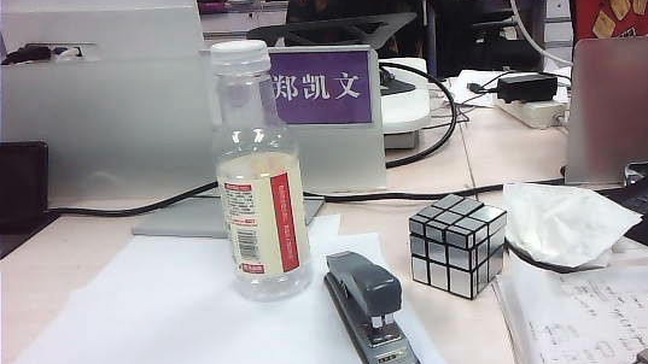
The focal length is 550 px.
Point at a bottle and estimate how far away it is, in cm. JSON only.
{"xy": [256, 148], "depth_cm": 40.7}
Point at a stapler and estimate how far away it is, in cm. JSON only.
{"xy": [366, 291], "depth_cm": 35.6}
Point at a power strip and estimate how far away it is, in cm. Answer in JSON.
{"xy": [537, 115], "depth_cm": 82.5}
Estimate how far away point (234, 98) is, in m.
0.397
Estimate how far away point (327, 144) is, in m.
0.624
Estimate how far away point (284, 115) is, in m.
0.610
